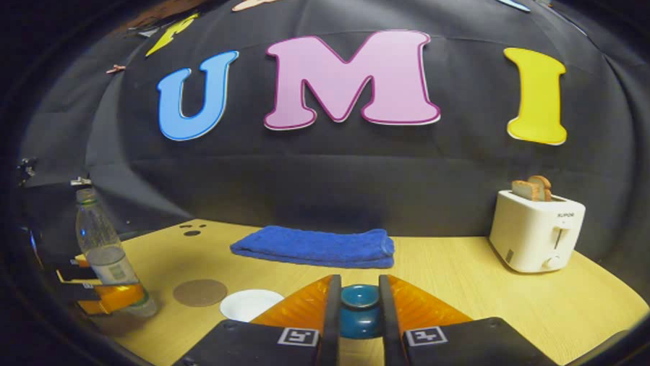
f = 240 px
Measured from the camera, the white-lined teacup at 250,303 is 26.1 cm away.
From the lens, the teacup lid at 360,312 is about 10.4 cm away.
The distance from the camera to the flat round brown coaster at 200,291 is 31.6 cm.
The z-distance from the camera to the spot at pixel 334,69 is 46.9 cm.
When the spot at pixel 262,249 and the spot at pixel 533,179 are compared by distance to the camera, the closer is the spot at pixel 533,179.
